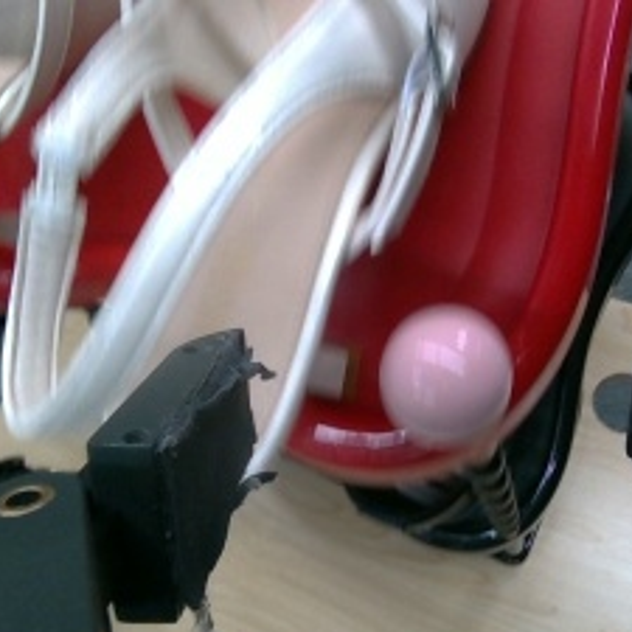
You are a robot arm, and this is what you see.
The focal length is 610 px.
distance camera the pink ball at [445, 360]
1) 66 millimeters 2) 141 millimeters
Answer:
2
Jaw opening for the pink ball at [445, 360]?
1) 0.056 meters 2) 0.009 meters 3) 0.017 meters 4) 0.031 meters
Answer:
4
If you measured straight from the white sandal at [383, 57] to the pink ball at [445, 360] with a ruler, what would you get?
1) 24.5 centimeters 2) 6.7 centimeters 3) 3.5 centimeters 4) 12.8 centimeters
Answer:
2
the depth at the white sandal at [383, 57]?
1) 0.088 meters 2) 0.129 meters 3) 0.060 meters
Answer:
2
